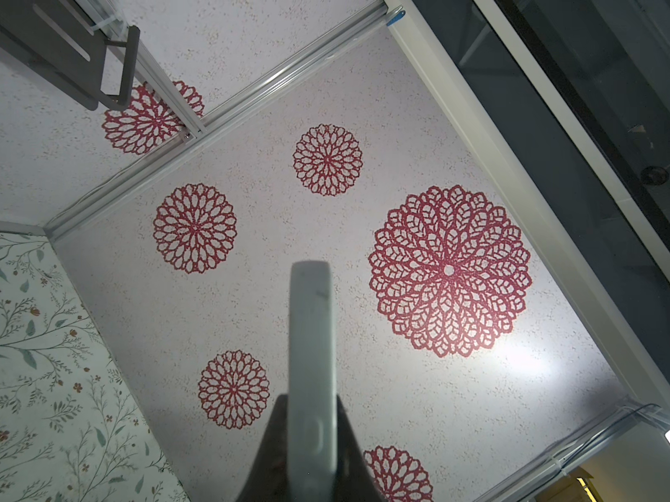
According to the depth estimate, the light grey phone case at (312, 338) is 2.7 inches from the camera.
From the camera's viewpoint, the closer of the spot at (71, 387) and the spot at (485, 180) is the spot at (71, 387).
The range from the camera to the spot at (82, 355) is 19.9 inches.
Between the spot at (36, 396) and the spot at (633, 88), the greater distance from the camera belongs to the spot at (633, 88).
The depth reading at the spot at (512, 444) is 27.8 inches.
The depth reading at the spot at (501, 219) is 28.7 inches.
